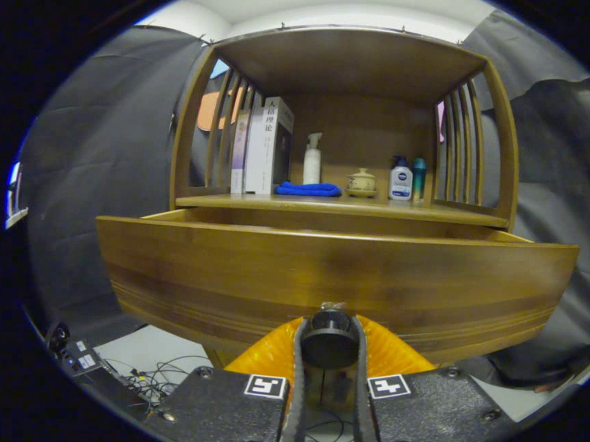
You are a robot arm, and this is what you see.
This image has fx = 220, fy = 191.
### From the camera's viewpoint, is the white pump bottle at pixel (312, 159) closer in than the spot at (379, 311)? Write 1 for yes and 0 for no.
0

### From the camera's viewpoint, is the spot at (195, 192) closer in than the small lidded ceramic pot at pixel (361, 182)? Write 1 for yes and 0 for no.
1

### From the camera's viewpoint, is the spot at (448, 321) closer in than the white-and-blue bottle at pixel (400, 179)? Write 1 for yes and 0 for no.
1

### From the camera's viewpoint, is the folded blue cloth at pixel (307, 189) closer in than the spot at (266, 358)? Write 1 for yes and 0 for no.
0

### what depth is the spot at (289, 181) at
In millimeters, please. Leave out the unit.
623

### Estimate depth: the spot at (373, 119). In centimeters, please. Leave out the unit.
54.3

